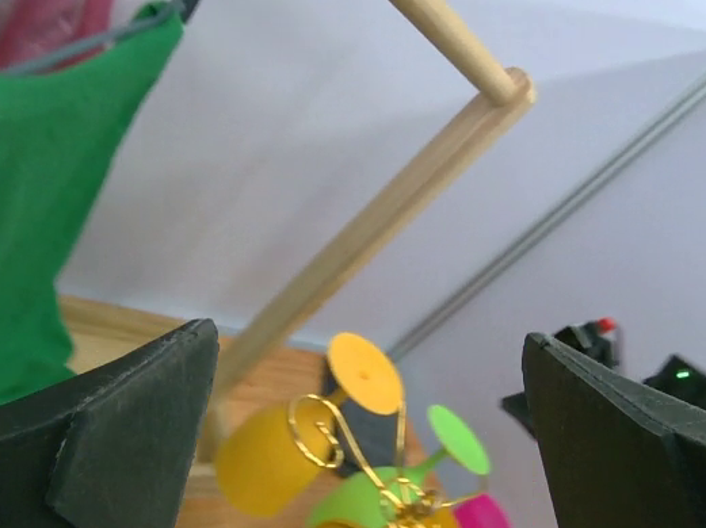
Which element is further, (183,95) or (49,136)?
(183,95)

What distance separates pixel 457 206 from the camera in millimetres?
929

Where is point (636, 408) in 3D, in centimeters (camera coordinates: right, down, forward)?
(4.8, 2.5, 8.8)

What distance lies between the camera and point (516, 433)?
994mm

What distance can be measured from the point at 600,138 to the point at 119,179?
0.80 m

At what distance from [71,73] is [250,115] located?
0.34m

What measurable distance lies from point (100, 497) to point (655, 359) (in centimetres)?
96.6

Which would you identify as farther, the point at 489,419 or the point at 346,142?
the point at 489,419

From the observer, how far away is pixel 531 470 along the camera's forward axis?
3.136 feet

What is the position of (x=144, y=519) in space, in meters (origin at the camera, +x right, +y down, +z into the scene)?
(-0.042, 0.051, 0.105)

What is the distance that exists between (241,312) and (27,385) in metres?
0.39

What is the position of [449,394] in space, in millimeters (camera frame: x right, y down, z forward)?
(204, 277, 1112)

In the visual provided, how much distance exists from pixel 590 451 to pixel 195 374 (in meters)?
0.09

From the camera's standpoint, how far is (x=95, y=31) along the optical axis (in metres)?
0.46

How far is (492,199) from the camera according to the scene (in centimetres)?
95.1

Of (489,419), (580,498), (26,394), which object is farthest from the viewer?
(489,419)

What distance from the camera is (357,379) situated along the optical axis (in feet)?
1.33

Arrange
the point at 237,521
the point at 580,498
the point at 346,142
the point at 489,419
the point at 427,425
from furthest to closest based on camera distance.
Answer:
the point at 427,425
the point at 489,419
the point at 346,142
the point at 237,521
the point at 580,498

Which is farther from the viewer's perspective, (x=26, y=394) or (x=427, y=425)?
(x=427, y=425)

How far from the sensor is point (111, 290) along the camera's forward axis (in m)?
0.76

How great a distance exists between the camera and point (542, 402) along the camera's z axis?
0.13 m

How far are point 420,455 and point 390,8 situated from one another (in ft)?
2.64

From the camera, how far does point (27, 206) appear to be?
1.260ft
